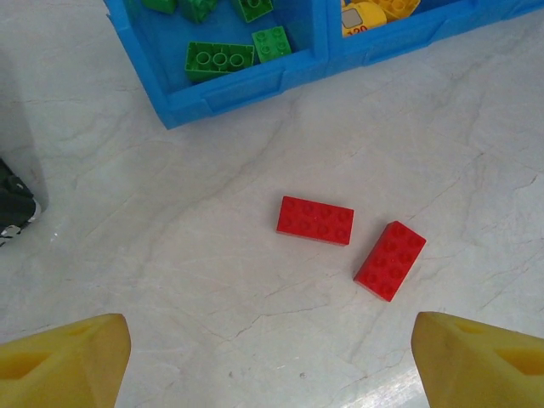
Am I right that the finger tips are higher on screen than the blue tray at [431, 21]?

No.

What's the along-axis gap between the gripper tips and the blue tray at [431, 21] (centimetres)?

26.6 centimetres in the pointing direction.

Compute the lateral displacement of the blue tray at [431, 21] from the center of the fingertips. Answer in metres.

Roughly 0.145 metres to the right.

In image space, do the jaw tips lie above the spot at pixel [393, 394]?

Yes.

